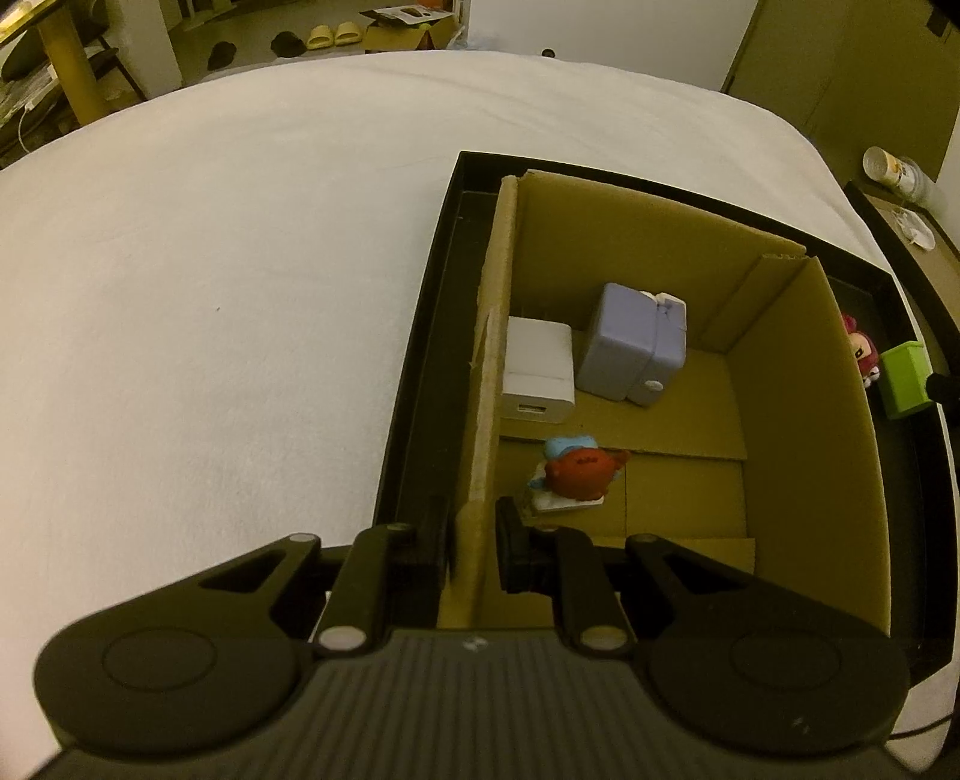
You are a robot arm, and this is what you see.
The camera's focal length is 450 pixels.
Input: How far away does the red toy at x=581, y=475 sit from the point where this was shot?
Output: 0.158 m.
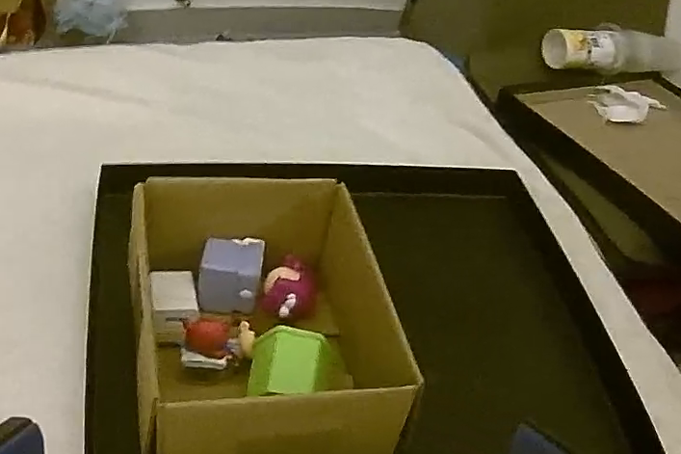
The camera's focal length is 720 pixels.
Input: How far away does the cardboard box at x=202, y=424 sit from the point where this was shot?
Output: 0.395 m.
